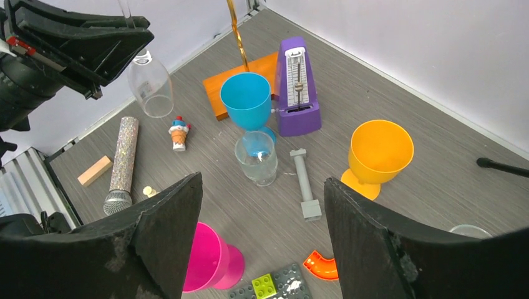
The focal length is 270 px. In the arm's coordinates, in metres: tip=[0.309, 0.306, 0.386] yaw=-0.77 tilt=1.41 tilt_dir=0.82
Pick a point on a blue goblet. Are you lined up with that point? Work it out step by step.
Blue goblet: pixel (245, 90)
Where the gripper would land, going straight down: (287, 266)
Offset right in the image ≈ -0.061 m
Offset up in the image ≈ 0.282 m
Image right, in the arm's axes = (cos(yaw), sin(yaw)) = (cos(-0.77), sin(-0.77)) = (0.718, -0.696)
Image up, in the arm's axes = (-sin(yaw), cos(yaw)) = (0.696, 0.718)
Move = offset right × image right + offset up × image up = -0.061 × (0.718, -0.696) + 0.282 × (0.696, 0.718) = (0.152, 0.245) m
New position = tip + move = (0.309, 0.306) + (0.152, 0.245) = (0.461, 0.551) m
Length of the move = √(0.152² + 0.245²) = 0.288 m
Lined up (within 0.02 m)? 0.288 ≥ 0.02, so no
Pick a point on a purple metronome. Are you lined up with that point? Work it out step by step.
Purple metronome: pixel (298, 106)
Where the gripper would land, going straight down: (287, 266)
Offset right in the image ≈ 0.033 m
Offset up in the image ≈ 0.286 m
Image right, in the arm's axes = (cos(yaw), sin(yaw)) = (cos(-0.77), sin(-0.77)) = (0.718, -0.696)
Image up, in the arm's axes = (-sin(yaw), cos(yaw)) = (0.696, 0.718)
Move = offset right × image right + offset up × image up = 0.033 × (0.718, -0.696) + 0.286 × (0.696, 0.718) = (0.223, 0.182) m
New position = tip + move = (0.309, 0.306) + (0.223, 0.182) = (0.532, 0.488) m
Length of the move = √(0.223² + 0.182²) = 0.288 m
Lined up (within 0.02 m)? 0.288 ≥ 0.02, so no
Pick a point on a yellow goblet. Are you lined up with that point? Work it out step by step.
Yellow goblet: pixel (380, 149)
Where the gripper would land, going straight down: (287, 266)
Offset right in the image ≈ 0.160 m
Offset up in the image ≈ 0.161 m
Image right, in the arm's axes = (cos(yaw), sin(yaw)) = (cos(-0.77), sin(-0.77)) = (0.718, -0.696)
Image up, in the arm's axes = (-sin(yaw), cos(yaw)) = (0.696, 0.718)
Move = offset right × image right + offset up × image up = 0.160 × (0.718, -0.696) + 0.161 × (0.696, 0.718) = (0.227, 0.004) m
New position = tip + move = (0.309, 0.306) + (0.227, 0.004) = (0.536, 0.310) m
Length of the move = √(0.227² + 0.004²) = 0.227 m
Lined up (within 0.02 m)? 0.227 ≥ 0.02, so no
